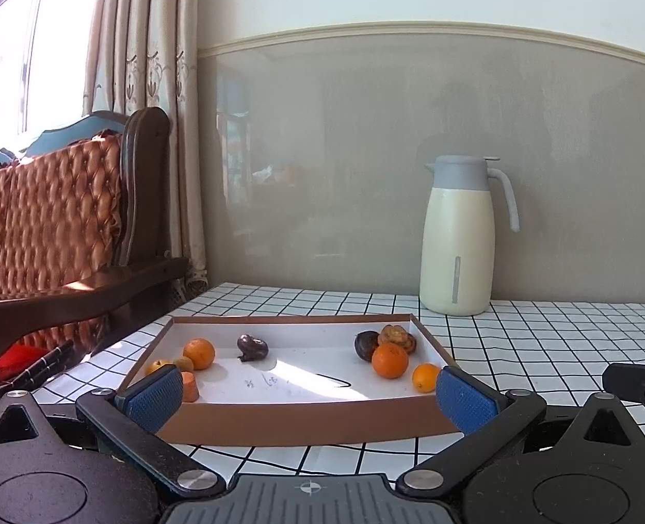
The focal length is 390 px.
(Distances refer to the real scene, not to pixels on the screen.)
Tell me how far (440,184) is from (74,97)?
118.6 centimetres

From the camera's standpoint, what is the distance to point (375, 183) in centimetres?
76.0

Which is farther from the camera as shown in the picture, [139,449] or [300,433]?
[300,433]

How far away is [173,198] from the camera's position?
2.663ft

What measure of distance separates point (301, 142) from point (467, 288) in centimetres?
44.2

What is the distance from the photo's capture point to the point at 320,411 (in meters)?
0.304

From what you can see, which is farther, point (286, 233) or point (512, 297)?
point (286, 233)

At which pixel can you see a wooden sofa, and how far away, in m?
(27, 228), 0.754 m

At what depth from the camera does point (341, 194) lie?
0.782 m

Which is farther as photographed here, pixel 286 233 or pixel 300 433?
pixel 286 233

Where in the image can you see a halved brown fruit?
[396,334]

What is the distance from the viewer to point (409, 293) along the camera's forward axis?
2.564 feet

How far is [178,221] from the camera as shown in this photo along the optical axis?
826 millimetres

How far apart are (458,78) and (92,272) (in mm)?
828

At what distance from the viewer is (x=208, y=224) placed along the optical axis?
2.855ft

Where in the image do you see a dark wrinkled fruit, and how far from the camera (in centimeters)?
(252, 347), 46.1 centimeters

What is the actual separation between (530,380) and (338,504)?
1.448 feet

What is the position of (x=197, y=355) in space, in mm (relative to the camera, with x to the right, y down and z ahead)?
(-147, 110, 431)

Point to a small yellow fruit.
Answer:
(157, 365)

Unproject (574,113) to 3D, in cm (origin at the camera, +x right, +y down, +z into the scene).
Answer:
(51.5, -30.8, 62.4)

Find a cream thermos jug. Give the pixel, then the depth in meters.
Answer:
[457, 237], 0.607 meters

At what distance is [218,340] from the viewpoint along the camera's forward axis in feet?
1.635

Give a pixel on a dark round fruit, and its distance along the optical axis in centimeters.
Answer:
[365,346], 46.4 centimeters
